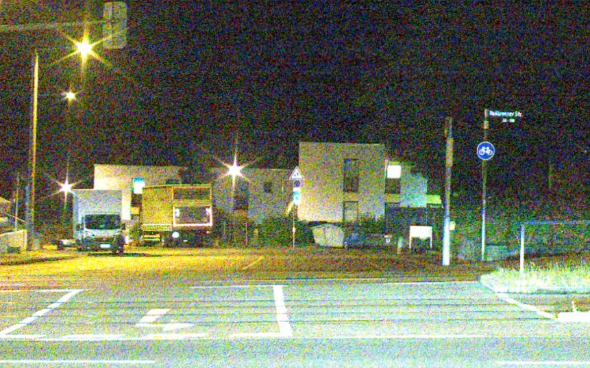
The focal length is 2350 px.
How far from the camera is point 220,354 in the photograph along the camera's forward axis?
21632 millimetres

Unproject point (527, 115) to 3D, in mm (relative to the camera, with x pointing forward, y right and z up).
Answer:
(54876, 5453, 1600)

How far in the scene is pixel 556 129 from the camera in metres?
59.1

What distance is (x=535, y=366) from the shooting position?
1998 centimetres

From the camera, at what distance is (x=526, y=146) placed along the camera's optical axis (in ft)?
192

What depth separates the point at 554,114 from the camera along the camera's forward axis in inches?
2277

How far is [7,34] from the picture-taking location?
52.8 m

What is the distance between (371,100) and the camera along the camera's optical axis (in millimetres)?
79249

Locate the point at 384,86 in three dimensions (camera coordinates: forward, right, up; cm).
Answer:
(7929, 303, 329)

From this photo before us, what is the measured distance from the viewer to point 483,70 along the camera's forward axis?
58.6 meters

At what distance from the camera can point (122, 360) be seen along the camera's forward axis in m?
20.7

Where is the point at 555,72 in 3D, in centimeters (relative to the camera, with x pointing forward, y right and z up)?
(5791, 643, 276)
